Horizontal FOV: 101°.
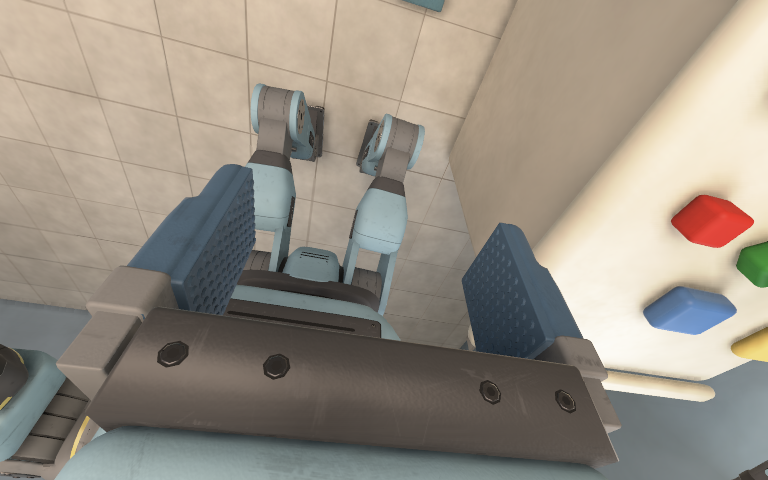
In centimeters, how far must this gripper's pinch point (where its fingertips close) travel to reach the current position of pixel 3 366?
42.1

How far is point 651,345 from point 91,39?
2032 millimetres

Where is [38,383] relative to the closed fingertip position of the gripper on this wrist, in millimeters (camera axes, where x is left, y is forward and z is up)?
(373, 213, -160)

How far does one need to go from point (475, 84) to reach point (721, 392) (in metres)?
1.30

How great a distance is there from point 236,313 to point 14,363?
0.22 meters

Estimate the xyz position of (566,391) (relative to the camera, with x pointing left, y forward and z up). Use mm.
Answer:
(-41, 70, -34)

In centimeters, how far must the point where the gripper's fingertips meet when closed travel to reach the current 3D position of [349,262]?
71.8

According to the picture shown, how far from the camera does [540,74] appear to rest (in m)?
0.82

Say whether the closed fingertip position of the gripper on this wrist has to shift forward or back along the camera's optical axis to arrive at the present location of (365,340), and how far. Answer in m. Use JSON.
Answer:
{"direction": "back", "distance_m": 0.065}

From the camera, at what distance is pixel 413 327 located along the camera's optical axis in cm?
247.0

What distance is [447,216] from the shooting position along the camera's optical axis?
1701 millimetres

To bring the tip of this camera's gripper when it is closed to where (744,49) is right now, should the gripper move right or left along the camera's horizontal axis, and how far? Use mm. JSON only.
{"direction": "right", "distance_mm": 409}

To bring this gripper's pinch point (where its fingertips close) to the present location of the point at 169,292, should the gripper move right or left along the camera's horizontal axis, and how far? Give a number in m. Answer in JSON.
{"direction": "left", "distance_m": 0.045}

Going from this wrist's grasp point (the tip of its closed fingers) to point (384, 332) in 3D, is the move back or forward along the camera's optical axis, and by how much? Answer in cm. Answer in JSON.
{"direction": "forward", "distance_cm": 40.4}

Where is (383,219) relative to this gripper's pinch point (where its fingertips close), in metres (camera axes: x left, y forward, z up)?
(-0.003, 0.697, 0.051)

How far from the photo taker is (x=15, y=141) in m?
1.43

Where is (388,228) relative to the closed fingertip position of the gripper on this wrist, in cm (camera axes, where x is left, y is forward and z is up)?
(-1.6, 70.1, 2.7)

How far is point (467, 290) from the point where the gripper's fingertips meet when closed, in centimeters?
5.0

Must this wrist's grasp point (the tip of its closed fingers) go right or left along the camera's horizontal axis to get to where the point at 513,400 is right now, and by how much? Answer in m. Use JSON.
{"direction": "right", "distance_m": 0.031}

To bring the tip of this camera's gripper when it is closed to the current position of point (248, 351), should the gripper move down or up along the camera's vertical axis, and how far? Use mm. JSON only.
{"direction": "down", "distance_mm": 24}
